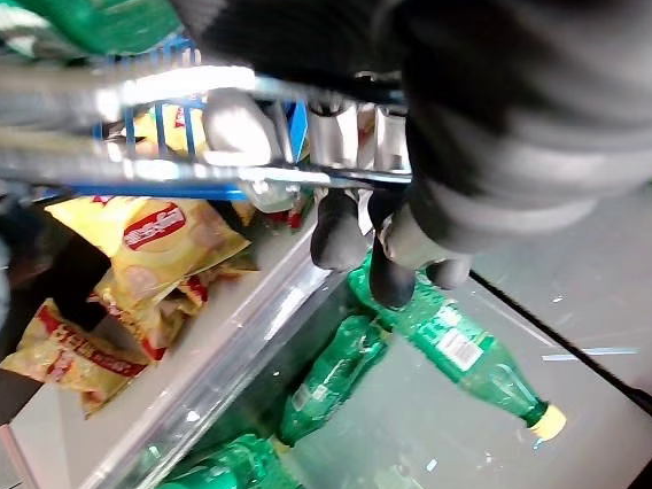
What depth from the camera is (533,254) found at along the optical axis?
46.1 centimetres

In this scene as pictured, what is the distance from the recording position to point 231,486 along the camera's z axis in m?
0.302

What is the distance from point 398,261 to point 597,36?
0.069 m

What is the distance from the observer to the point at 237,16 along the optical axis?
2.76 inches

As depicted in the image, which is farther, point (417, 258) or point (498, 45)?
point (417, 258)

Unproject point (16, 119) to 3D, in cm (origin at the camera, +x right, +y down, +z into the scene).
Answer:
(-6.4, -2.5, 7.8)

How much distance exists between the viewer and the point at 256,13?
6.8 cm

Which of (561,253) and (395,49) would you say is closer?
(395,49)

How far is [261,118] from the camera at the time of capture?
0.096m

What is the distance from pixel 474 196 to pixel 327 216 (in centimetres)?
7.0

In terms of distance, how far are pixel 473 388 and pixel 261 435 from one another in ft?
0.862

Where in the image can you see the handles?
(191, 88)

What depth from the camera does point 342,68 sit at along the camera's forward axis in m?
0.076

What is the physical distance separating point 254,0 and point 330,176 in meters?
0.058

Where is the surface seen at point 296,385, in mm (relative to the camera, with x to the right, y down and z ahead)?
(-33, 158, 392)

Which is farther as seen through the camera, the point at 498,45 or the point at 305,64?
the point at 305,64

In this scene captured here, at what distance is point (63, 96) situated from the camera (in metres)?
0.077

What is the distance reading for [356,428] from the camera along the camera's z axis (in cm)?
45.9
